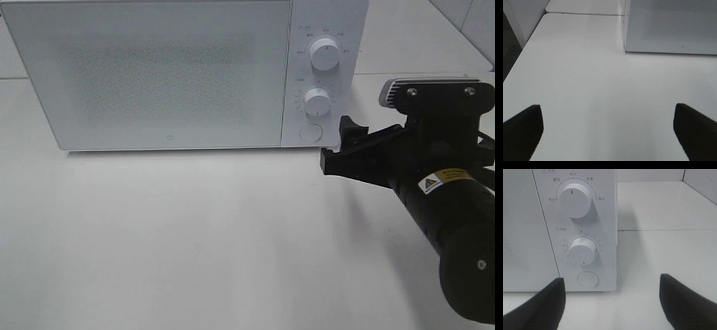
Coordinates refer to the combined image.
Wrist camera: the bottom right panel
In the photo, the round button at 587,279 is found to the left of the gripper.
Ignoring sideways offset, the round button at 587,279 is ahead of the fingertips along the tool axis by 13.7 centimetres.
